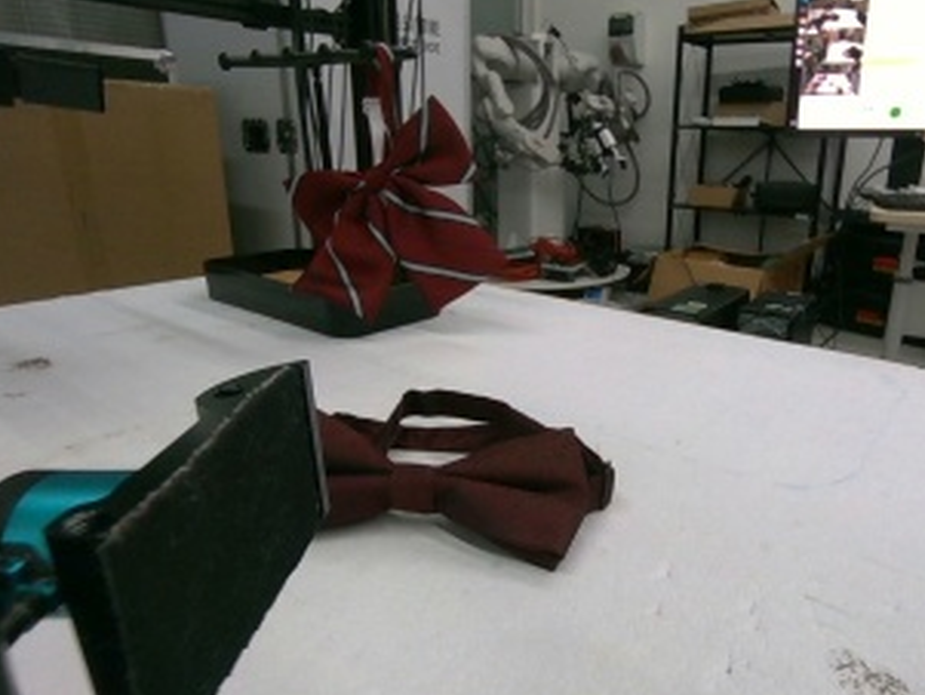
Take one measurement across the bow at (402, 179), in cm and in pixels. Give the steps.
Real span ≈ 12.9 cm
Edge pixels: (296, 212), (472, 158)
Span in pixels = √((472 − 296)² + (212 − 158)²) = 184 px
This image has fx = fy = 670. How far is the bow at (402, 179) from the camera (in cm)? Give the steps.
Depth = focal length × real span ÷ span in pixels = 670 × 12.9 ÷ 184 = 47.0 cm
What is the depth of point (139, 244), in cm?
173.1
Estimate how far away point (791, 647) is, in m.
0.190
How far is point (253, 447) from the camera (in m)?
0.076
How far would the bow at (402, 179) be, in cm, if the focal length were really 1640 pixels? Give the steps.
Depth = focal length × real span ÷ span in pixels = 1640 × 12.9 ÷ 184 = 115.0 cm
